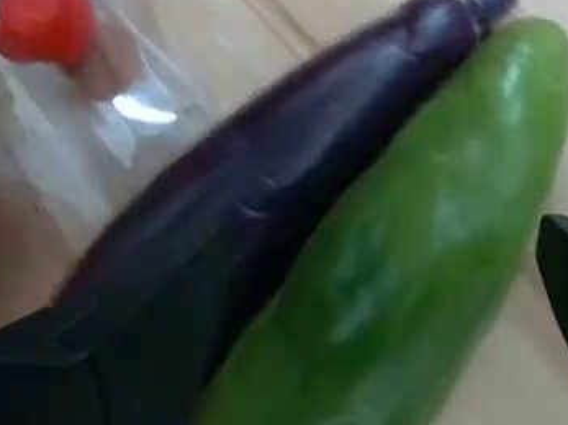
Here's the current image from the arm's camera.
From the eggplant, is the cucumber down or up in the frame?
down
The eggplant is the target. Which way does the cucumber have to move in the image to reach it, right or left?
left
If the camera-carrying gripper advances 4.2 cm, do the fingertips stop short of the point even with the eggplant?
No.
